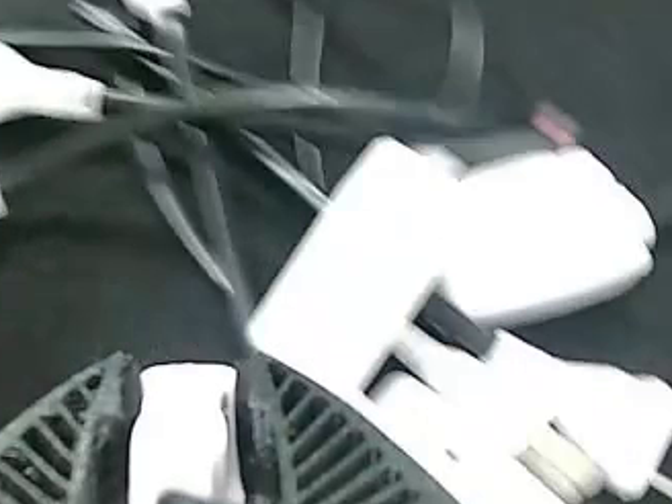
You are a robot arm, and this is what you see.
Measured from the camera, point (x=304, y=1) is 24.5 centimetres away.
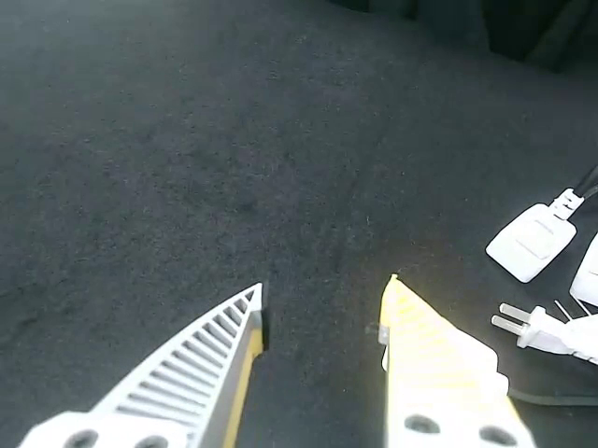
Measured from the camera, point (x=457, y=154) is 30.8 centimetres away.
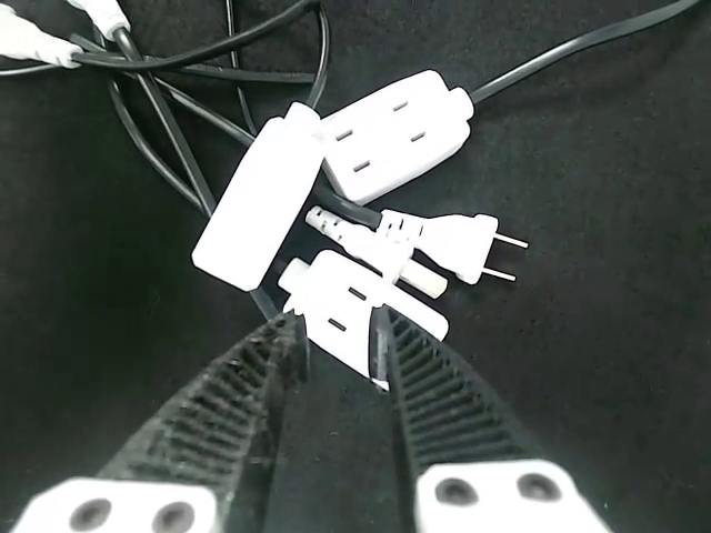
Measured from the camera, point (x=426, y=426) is 9.2 centimetres away.
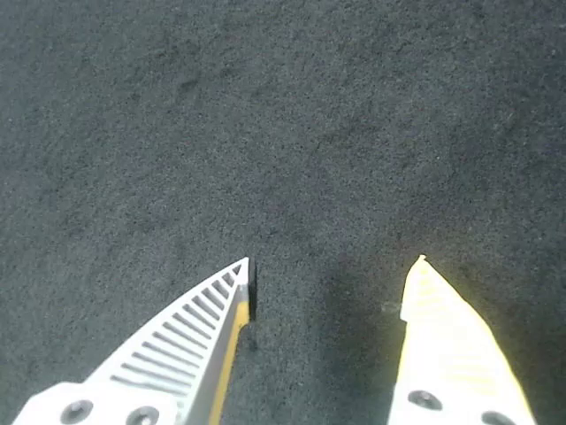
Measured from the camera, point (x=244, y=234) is 16.6 centimetres away.
